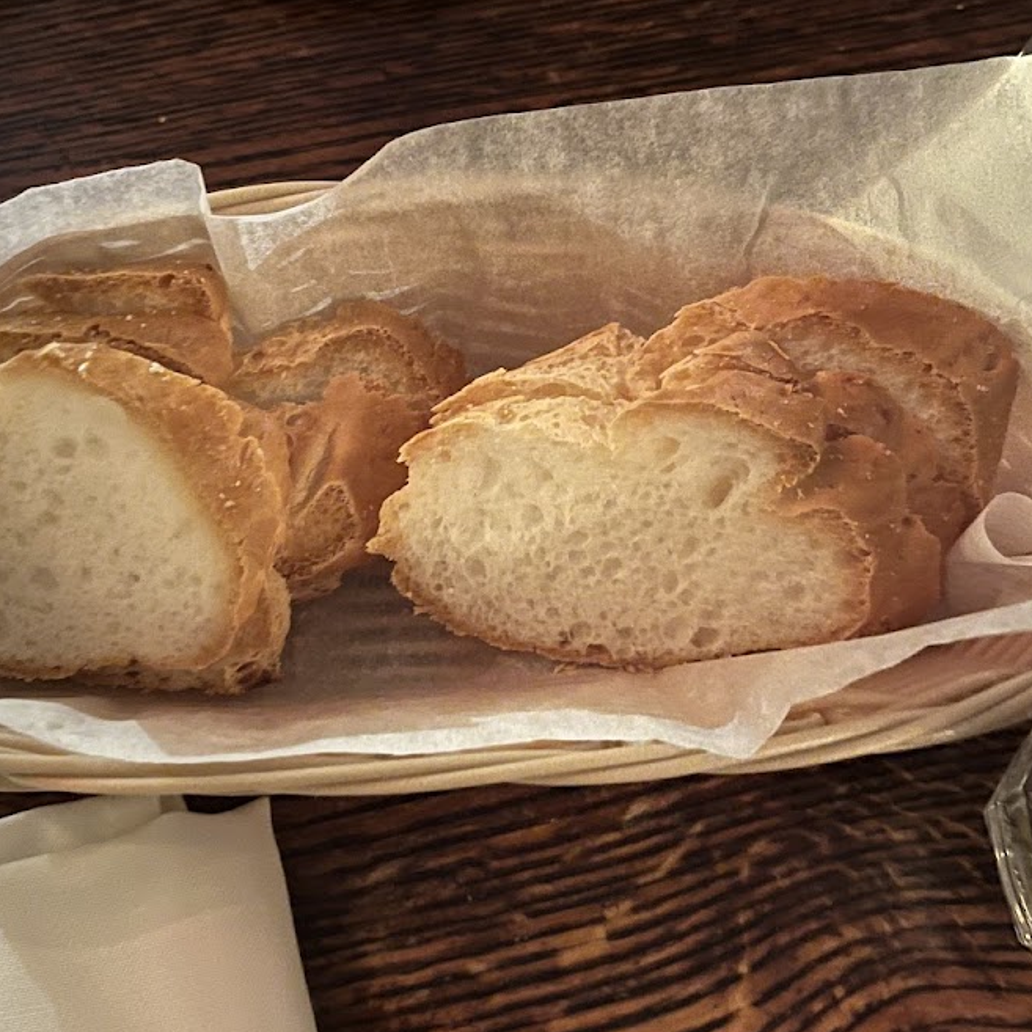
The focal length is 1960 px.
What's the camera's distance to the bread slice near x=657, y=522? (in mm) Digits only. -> 395
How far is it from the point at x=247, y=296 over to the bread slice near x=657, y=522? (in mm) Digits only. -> 102
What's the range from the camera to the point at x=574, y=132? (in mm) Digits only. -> 409
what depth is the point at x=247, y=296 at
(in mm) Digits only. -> 421
